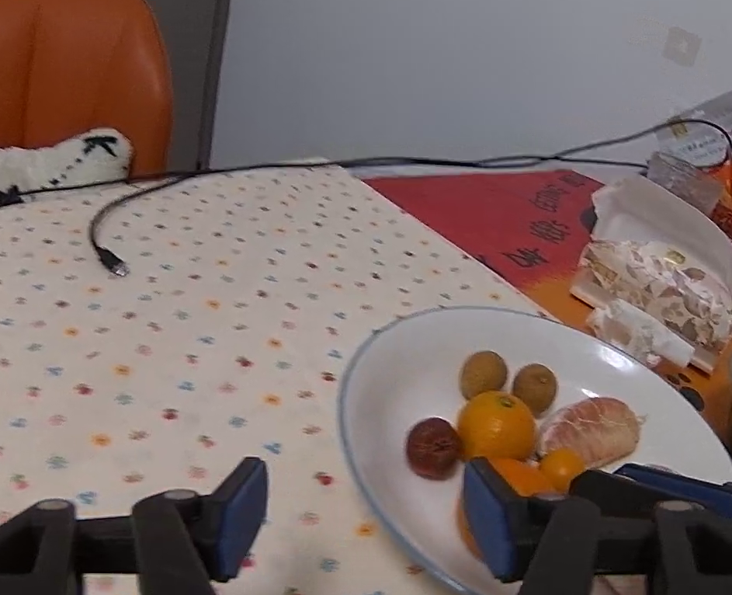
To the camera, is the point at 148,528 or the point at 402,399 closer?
the point at 148,528

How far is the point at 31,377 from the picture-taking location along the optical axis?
0.860 feet

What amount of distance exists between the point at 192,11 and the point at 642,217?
1.576 metres

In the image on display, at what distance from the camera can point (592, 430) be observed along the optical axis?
279mm

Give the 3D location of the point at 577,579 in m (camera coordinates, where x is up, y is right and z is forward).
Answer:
(-0.039, 0.030, 0.070)

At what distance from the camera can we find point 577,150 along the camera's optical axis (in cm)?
88.5

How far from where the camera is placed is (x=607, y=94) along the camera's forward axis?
2.724 ft

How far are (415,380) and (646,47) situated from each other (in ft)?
2.472

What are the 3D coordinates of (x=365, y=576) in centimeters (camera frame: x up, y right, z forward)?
(-11.1, 0.0, 21.1)

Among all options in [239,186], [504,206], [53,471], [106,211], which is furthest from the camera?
[504,206]

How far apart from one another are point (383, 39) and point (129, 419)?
1.119m

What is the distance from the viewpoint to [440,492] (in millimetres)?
250

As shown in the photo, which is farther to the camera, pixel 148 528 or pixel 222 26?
pixel 222 26

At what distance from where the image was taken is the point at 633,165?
0.810 m

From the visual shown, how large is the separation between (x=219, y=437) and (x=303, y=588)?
0.088 m

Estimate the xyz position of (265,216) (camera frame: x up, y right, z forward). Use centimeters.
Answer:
(6.7, -8.2, 46.6)

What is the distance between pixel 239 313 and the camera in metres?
0.350

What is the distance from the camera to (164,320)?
12.78 inches

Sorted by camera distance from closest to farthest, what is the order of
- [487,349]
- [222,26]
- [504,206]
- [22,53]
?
[487,349]
[504,206]
[22,53]
[222,26]

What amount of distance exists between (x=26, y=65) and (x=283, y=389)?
0.735 metres

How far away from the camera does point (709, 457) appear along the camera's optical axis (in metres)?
0.261

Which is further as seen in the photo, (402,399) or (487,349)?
(487,349)

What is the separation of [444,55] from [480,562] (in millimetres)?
1034
